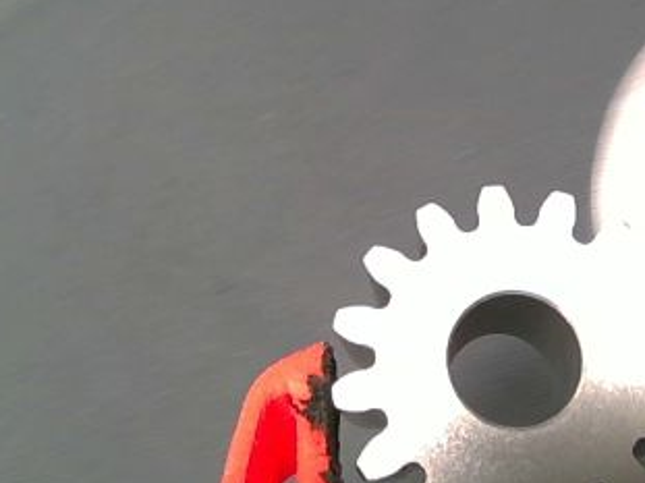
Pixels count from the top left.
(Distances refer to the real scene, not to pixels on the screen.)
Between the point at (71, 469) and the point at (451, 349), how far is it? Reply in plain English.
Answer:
Around 11.3 cm, point to point.
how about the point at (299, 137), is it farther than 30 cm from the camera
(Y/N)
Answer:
N
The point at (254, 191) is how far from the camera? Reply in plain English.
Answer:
Roughly 18.9 cm from the viewpoint.
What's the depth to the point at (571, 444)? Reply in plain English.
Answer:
It's 8.1 cm away.
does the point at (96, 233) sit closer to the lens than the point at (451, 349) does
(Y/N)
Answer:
N
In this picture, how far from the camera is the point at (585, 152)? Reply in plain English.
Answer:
17.8 cm or so.
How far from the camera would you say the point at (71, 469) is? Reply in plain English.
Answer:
About 17.6 cm from the camera.
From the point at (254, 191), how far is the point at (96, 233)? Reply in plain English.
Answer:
roughly 3.7 cm
